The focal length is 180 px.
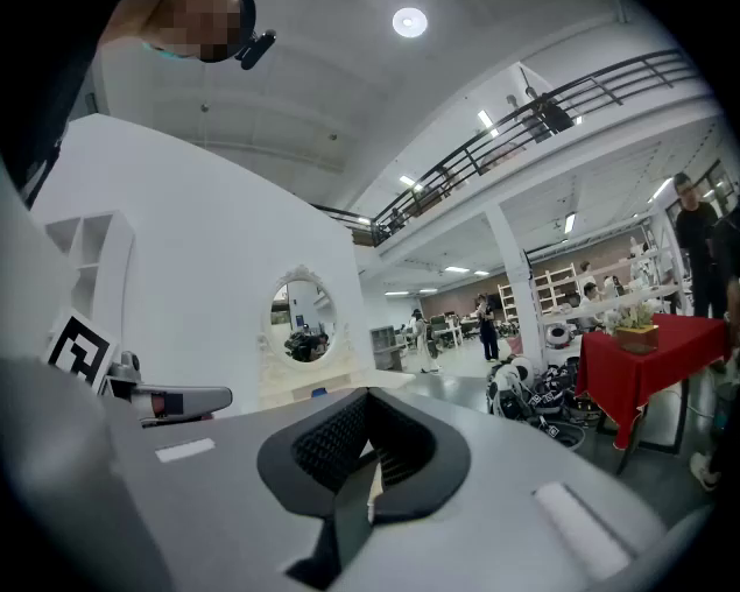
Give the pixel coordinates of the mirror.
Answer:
(303, 318)

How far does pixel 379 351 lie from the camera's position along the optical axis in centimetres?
447.4

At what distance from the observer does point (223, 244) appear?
88.7 cm

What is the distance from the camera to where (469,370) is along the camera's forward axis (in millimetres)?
2997

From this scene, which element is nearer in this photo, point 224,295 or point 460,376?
point 224,295

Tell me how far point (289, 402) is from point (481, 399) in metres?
2.06

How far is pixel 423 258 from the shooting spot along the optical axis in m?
4.18

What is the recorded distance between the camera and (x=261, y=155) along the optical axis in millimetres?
3216

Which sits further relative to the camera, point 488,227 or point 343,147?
point 343,147

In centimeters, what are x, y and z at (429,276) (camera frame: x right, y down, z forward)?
(184.0, -59.9, 527.1)

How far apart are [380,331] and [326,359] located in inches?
145.65

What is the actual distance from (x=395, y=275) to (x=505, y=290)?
3730 mm

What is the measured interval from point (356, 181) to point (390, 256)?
2.65 m

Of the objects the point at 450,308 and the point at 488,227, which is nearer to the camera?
the point at 488,227

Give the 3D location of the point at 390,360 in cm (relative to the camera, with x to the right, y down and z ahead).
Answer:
(56.8, 175.5, 457.4)

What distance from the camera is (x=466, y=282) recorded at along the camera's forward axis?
567.7 cm

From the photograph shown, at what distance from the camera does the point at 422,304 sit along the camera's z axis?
588.4cm

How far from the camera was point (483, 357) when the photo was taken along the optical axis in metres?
3.56
